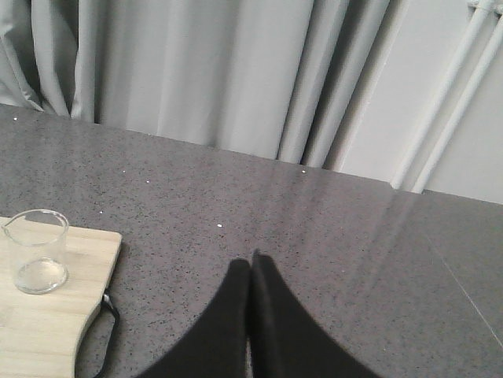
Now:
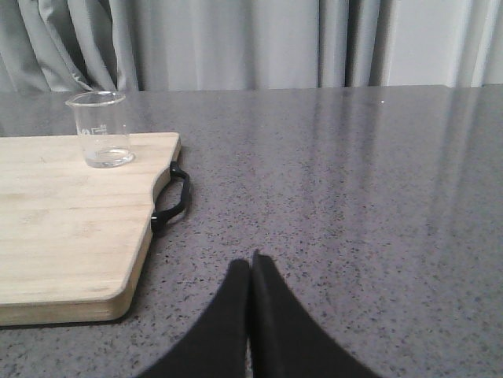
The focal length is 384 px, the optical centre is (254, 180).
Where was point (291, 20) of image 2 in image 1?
[263, 92]
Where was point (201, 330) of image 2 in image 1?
on the gripper
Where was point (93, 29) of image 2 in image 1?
[55, 55]
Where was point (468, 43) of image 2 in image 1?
[419, 153]
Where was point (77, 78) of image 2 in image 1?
[27, 96]
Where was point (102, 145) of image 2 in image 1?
[34, 274]
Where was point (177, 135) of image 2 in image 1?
[119, 238]
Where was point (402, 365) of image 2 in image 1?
out of view
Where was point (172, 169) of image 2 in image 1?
[104, 300]
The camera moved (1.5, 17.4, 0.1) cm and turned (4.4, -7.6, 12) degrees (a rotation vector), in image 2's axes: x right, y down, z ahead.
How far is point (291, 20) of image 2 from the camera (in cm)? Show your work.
In image 1: (263, 92)
Lens distortion: small
With the camera's turn undone = (263, 92) rotated by (-4.4, 7.6, -12) degrees = (298, 117)
Disparity in y = 117 − 20 = 97 px
Pixels from centre = 117 − 180 = -63 px
Depth = (focal length × move down − pixels from centre × move ahead) / disparity = (384 × 17.4 − (-63) × 0.1) / 97 = (6681.6 − (-6.3)) / 97 = 6687.9 / 97 = 68.9 cm
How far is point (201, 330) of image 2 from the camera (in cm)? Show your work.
In image 1: it moves with the camera, so can't triangulate
Depth by eye ≈ 7.6 cm
